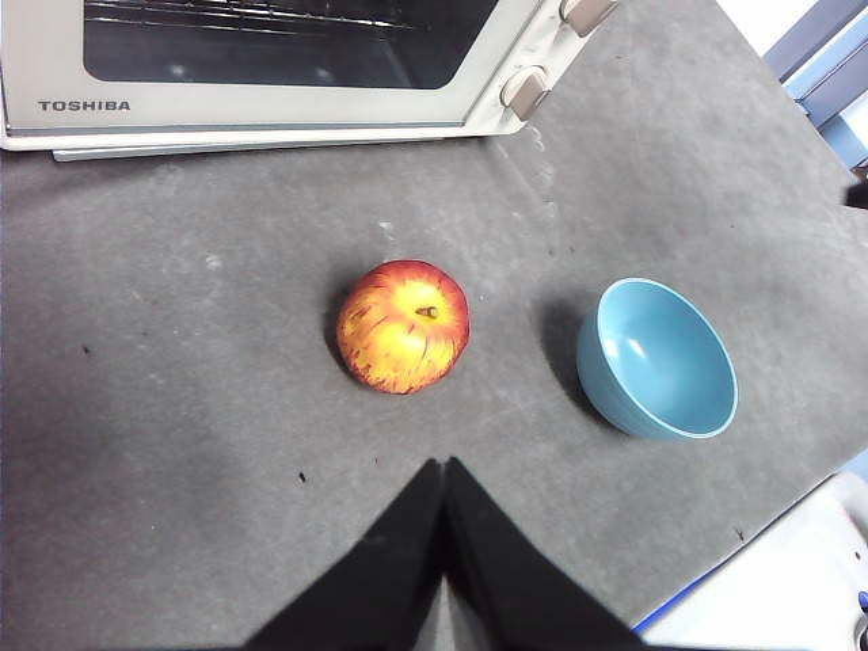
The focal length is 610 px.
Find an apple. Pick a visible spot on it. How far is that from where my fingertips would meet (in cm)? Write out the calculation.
Where the fingertips would meet: pixel (448, 473), depth: about 12.3 cm
Apple: pixel (403, 327), depth: about 33.0 cm
Forward = object depth - fingertip depth = 33.0 - 12.3 = 20.7 cm
Right of the fingertips: about -2.3 cm
Down from the fingertips: about -2.9 cm
Distance = sqrt(forward^2 + right^2 + down^2) = sqrt(20.7^2 + (-2.3)^2 + (-2.9)^2) = 21.0 cm
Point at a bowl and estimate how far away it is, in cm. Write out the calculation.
Position in the image: (658, 358)
Edges: (575, 358), (728, 358)
Apparent size = 728 - 575 = 153 px
True size: about 11.4 cm
Depth = focal length * true size / apparent size = 610 * 11.4 / 153 = 45.5 cm
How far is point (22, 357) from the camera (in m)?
0.296
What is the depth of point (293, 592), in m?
0.299
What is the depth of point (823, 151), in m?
0.905
